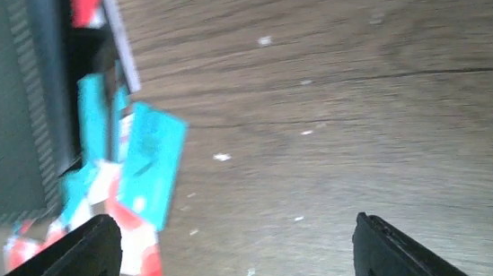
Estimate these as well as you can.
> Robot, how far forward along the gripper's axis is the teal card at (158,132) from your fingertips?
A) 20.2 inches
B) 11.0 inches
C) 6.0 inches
C
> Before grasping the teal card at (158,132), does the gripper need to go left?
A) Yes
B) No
A
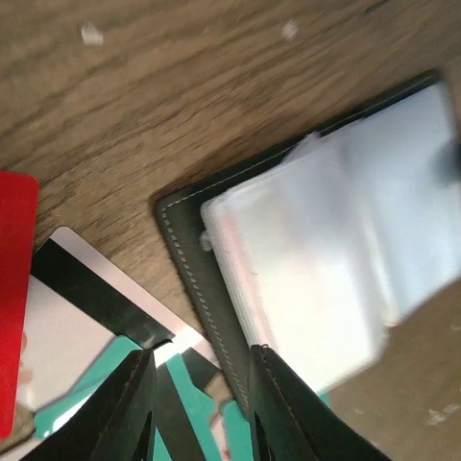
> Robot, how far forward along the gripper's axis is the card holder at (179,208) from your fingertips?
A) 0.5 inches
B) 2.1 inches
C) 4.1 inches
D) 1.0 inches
B
